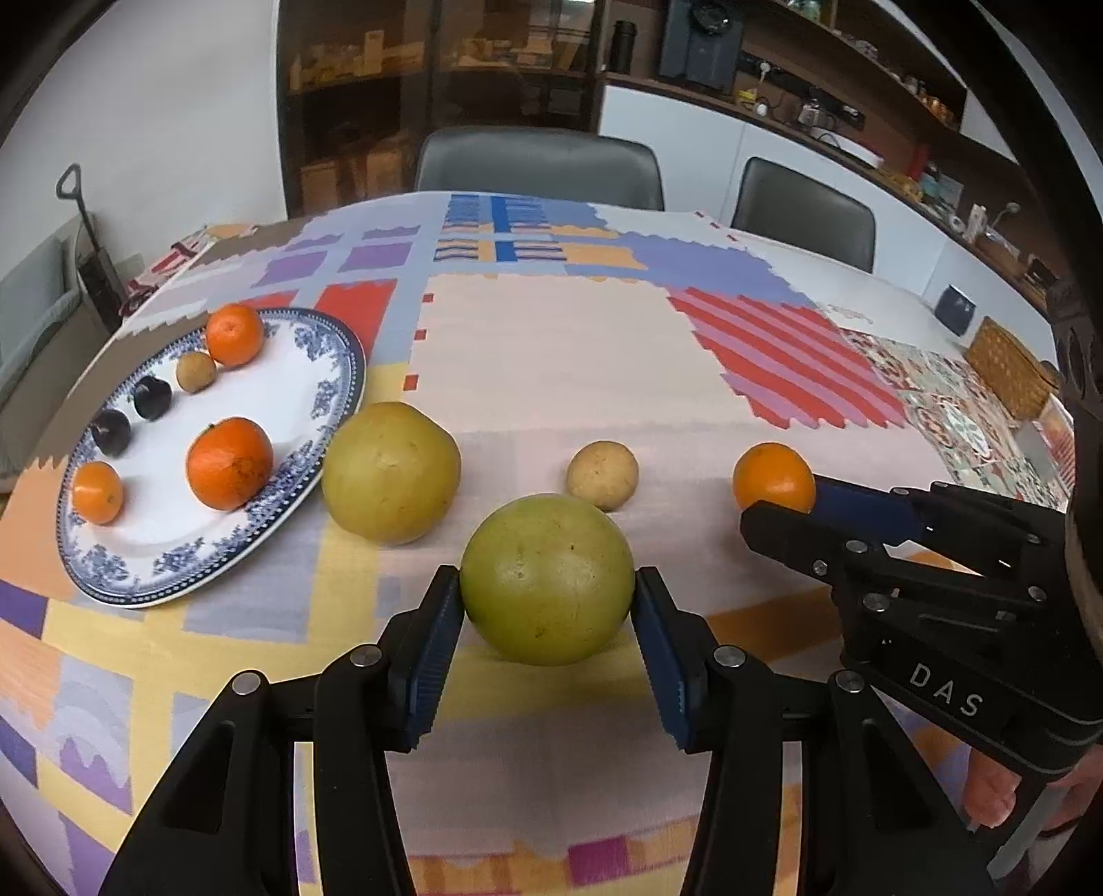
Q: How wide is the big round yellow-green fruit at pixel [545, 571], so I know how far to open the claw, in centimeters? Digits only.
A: 4.5
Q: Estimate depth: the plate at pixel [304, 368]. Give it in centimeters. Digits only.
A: 20.6
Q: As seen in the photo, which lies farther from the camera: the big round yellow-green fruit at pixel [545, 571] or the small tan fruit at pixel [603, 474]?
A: small tan fruit
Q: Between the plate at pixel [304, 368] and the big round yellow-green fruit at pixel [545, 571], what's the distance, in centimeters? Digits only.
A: 19.3
